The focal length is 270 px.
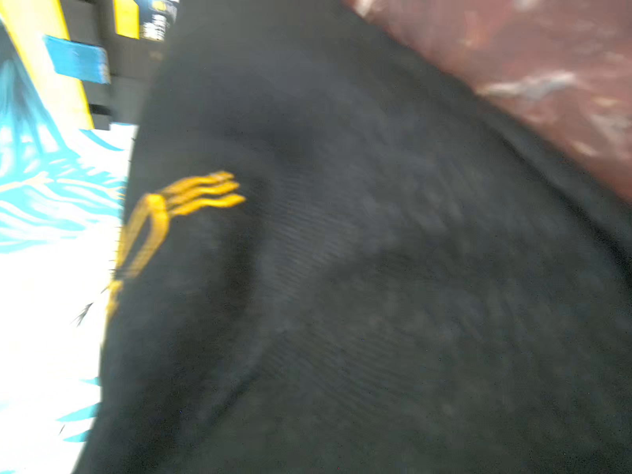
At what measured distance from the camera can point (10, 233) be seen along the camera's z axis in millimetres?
458

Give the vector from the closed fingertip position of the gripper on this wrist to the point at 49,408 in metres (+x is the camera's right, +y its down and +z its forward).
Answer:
(-0.503, 0.254, 0.393)

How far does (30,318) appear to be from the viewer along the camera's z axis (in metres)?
0.473

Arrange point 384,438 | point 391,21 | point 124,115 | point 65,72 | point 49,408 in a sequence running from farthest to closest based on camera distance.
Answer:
point 49,408 > point 124,115 > point 65,72 > point 391,21 > point 384,438

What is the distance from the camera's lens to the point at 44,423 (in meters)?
0.485

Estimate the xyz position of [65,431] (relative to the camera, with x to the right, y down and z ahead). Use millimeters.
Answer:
(-487, 354, 502)

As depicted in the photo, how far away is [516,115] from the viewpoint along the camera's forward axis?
2.79 inches

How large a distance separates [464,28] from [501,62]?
0.016 m

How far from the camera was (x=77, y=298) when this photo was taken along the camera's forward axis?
20.14 inches

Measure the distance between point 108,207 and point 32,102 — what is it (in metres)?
0.217

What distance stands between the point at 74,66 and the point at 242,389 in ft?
1.451

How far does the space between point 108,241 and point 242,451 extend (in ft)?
2.111

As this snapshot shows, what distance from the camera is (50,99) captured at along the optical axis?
36.9cm

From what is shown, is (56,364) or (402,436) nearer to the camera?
(402,436)

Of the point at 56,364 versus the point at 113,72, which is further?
the point at 56,364

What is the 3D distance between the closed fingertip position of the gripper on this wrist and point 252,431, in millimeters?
42

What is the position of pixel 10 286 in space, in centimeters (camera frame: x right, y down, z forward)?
(-55.2, 8.3, 45.7)

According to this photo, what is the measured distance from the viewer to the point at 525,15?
0.068 m

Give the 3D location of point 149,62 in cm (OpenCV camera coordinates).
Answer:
(-22.4, -21.9, 34.6)

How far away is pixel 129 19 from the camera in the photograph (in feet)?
0.928

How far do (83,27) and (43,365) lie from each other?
55.2 centimetres

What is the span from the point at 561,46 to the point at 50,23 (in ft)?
1.382

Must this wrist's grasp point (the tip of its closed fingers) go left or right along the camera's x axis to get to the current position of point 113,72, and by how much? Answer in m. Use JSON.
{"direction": "left", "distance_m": 0.269}

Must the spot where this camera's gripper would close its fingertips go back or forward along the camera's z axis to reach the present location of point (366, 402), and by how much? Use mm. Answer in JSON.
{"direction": "back", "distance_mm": 41}

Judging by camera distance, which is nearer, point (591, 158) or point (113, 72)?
point (591, 158)

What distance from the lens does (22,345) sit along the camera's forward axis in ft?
1.531

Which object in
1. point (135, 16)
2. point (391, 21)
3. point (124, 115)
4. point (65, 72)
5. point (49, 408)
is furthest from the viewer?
point (49, 408)
